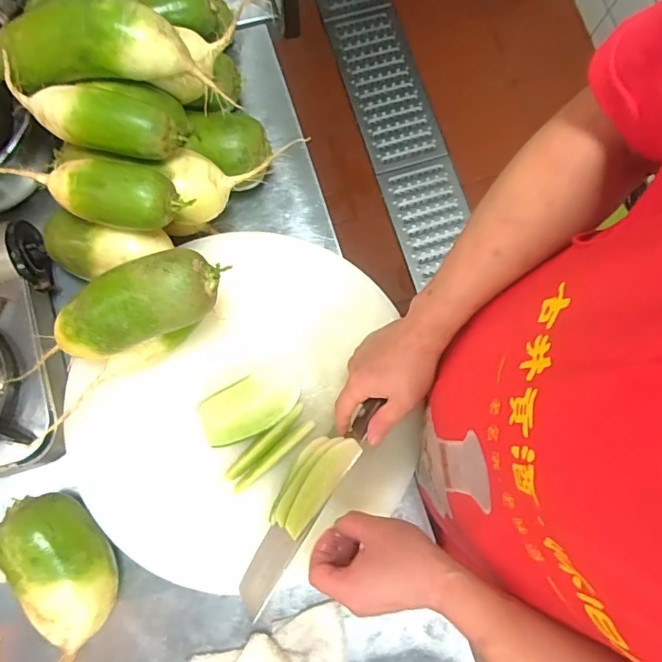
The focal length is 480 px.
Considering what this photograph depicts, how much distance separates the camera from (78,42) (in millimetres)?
471

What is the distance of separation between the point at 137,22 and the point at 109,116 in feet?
0.33

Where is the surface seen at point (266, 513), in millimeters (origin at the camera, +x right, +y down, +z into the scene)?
(-77, 219, 574)

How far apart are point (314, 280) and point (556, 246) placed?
0.29 m

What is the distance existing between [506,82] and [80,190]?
1602 mm

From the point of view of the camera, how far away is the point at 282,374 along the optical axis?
56.5 cm

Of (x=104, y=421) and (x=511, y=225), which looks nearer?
(x=511, y=225)

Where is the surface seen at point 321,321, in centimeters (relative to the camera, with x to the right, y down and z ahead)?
(-1.1, -1.2, 58.3)

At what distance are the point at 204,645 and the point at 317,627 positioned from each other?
0.14 metres

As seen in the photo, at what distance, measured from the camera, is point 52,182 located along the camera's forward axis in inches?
18.68

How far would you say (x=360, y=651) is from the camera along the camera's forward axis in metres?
0.57

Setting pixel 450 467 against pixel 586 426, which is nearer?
pixel 586 426

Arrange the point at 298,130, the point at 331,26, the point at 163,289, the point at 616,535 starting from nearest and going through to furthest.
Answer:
1. the point at 616,535
2. the point at 163,289
3. the point at 298,130
4. the point at 331,26

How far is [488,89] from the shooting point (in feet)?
5.38

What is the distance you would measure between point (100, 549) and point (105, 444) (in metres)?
0.12

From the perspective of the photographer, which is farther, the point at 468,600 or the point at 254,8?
the point at 254,8

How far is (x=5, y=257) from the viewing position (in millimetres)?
592

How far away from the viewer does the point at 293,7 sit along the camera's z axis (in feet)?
5.27

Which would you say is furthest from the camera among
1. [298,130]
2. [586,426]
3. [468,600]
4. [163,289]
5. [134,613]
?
[298,130]

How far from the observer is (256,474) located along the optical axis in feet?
1.80

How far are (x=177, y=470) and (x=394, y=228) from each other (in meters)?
1.11

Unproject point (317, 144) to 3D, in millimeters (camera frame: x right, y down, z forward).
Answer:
(-42, -599, 1534)

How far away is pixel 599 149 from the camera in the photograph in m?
0.34
